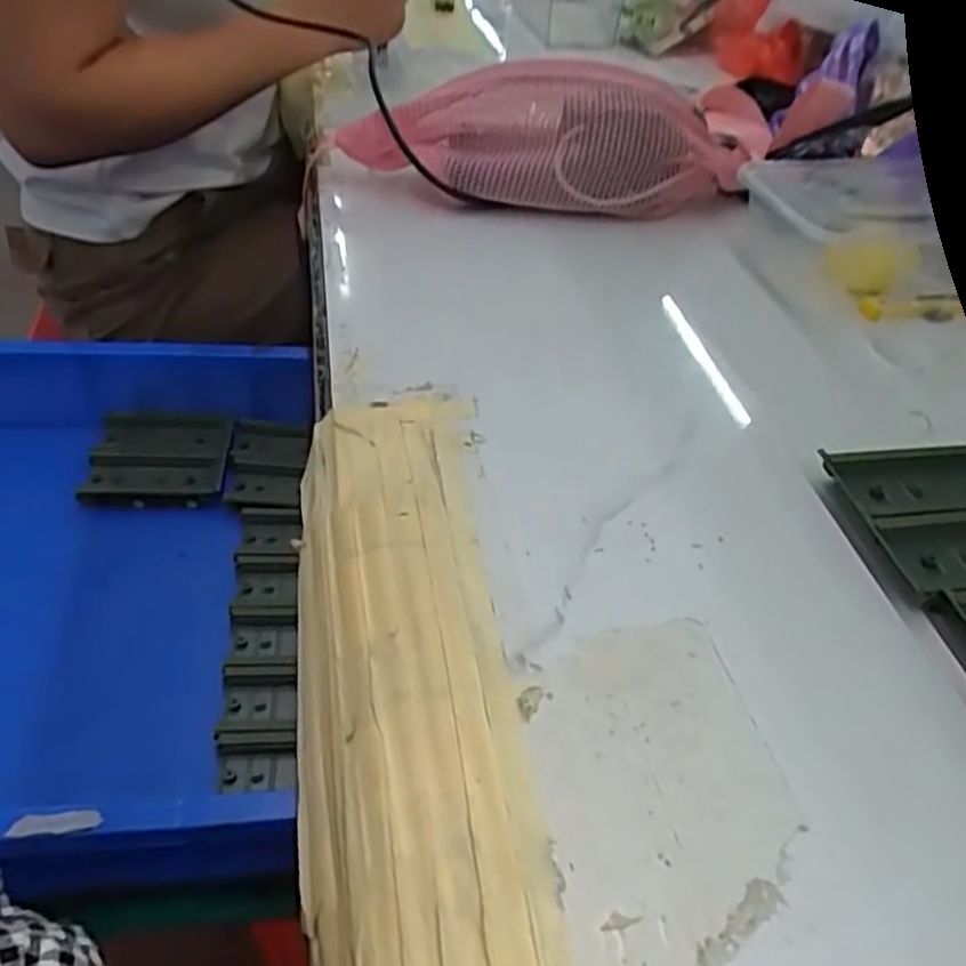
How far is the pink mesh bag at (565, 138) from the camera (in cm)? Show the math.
Edge pixels: (340, 128), (742, 164)
Actual size ≈ 29.4 cm
Apparent size = √((742 - 340)² + (164 - 128)²) = 404 px
Focal length ≈ 800 px
Depth = focal length × actual size / apparent size = 800 × 29.4 / 404 = 58.2 cm
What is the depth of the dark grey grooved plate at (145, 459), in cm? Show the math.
Edge pixels: (88, 456), (226, 461)
Actual size ≈ 10.4 cm
Apparent size = √((226 - 88)² + (461 - 456)²) = 138 px
Depth = focal length × actual size / apparent size = 800 × 10.4 / 138 = 60.3 cm
